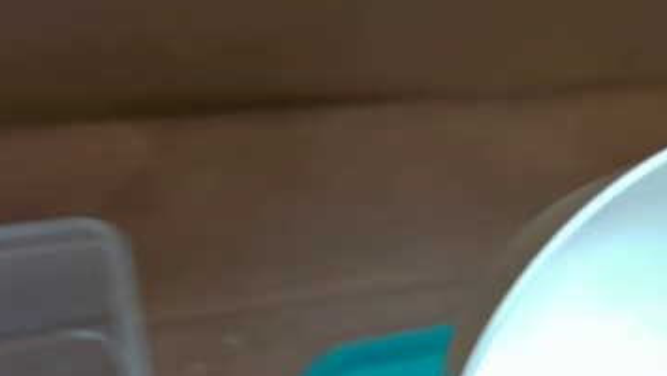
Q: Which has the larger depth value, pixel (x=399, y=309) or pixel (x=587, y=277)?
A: Pixel (x=399, y=309).
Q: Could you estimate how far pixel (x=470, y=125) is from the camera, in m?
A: Roughly 0.506 metres.
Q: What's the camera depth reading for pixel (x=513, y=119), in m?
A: Roughly 0.513 metres.
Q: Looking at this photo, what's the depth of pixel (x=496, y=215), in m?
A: Roughly 0.460 metres.
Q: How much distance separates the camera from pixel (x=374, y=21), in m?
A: Roughly 0.441 metres.
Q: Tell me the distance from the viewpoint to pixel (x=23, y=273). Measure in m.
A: Roughly 0.344 metres.
